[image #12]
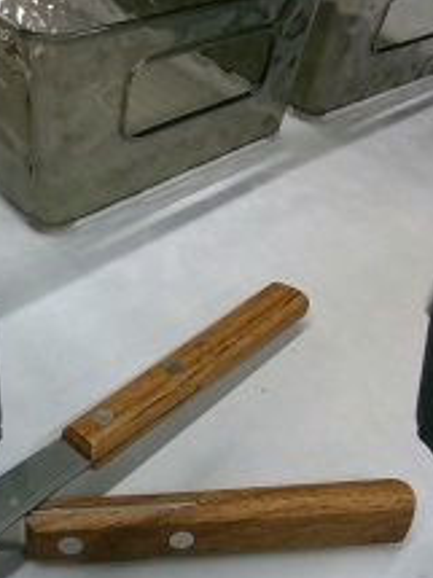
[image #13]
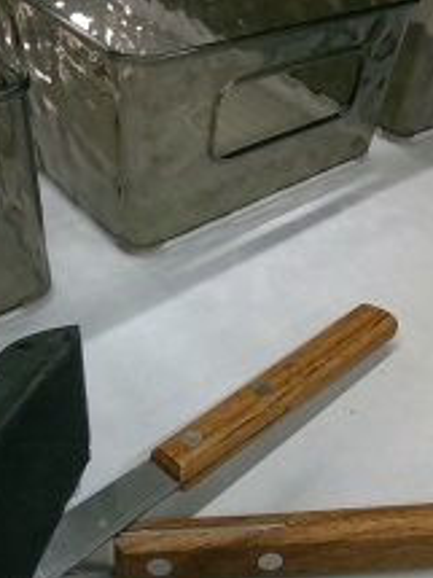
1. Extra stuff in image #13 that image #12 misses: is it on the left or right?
Left.
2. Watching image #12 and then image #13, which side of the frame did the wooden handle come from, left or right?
Left.
